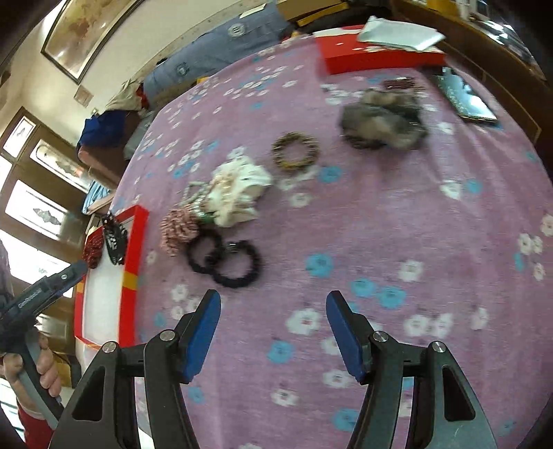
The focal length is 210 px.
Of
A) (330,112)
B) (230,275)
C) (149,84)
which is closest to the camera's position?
(230,275)

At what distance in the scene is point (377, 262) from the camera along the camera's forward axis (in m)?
0.162

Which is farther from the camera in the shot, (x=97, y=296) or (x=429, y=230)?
(x=97, y=296)

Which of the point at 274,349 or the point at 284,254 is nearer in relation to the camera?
the point at 274,349

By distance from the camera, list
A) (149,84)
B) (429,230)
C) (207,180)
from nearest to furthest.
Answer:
(429,230), (207,180), (149,84)

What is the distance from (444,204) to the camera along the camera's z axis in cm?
14.8

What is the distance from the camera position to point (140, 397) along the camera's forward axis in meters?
0.200

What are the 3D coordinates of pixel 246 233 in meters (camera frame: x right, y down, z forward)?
(-0.029, -0.005, 0.228)

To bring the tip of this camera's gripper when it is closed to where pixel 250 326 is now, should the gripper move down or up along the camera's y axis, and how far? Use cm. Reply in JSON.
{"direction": "down", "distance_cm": 4.7}

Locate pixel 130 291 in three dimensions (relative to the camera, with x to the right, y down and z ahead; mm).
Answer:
(-221, 82, 268)

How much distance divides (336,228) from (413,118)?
13.6cm

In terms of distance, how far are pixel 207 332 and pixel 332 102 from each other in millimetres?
311

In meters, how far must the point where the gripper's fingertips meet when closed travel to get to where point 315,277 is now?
0.062

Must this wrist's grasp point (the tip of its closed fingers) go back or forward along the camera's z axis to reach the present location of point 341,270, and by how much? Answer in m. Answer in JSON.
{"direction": "forward", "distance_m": 0.043}

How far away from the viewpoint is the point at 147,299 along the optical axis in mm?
261

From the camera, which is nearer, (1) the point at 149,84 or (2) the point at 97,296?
(2) the point at 97,296

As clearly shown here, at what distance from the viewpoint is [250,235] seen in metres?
0.225

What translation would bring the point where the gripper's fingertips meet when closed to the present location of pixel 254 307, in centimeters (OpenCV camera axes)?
(-1.9, 2.9, 6.4)

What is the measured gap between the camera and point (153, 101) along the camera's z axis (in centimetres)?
141.7

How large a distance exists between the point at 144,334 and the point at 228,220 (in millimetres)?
211

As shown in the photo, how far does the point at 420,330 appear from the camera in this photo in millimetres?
126

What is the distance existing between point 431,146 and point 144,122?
2107 mm

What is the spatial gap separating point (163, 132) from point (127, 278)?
16.45 inches

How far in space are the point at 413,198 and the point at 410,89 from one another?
7.76 inches

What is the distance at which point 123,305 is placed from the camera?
0.247 metres

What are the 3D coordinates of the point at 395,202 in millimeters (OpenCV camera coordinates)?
(113, -33, 171)

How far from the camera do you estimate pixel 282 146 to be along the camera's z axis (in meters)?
0.250
